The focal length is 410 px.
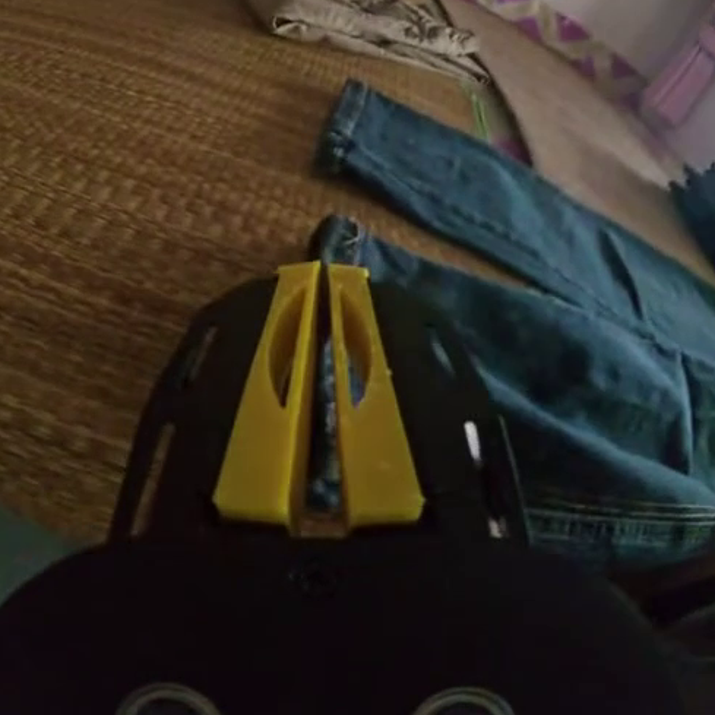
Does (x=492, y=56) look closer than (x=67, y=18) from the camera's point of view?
No

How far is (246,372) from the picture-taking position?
87mm

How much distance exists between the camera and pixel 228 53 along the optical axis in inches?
11.97

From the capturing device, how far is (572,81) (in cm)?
117.6

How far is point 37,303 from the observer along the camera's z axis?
15.0 cm

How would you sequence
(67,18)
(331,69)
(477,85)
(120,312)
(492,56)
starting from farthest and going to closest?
(492,56) > (477,85) > (331,69) > (67,18) > (120,312)

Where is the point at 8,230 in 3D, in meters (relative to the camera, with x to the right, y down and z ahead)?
(-0.175, -0.054, 0.153)

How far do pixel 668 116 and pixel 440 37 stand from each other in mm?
1857

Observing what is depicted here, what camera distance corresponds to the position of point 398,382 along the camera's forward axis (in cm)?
8.7

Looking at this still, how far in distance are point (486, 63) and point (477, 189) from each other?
1.921ft

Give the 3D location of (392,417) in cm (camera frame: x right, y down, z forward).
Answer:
(0.7, 1.2, 8.2)

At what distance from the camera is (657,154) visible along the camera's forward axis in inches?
47.00

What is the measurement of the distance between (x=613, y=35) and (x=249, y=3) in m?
2.087

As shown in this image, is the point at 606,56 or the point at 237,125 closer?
the point at 237,125

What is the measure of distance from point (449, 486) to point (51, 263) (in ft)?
0.637

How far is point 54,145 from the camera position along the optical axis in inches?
7.26

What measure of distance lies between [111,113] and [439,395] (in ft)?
0.927

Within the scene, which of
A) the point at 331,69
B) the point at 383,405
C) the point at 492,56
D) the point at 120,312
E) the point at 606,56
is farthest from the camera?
the point at 606,56

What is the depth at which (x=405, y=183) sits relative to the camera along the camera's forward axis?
0.993 feet

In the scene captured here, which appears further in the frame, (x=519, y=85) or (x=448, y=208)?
(x=519, y=85)

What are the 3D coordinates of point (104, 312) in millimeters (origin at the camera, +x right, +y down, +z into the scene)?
(-114, -16, 166)

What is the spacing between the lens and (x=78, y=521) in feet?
0.427

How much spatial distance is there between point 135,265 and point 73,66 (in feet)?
0.693
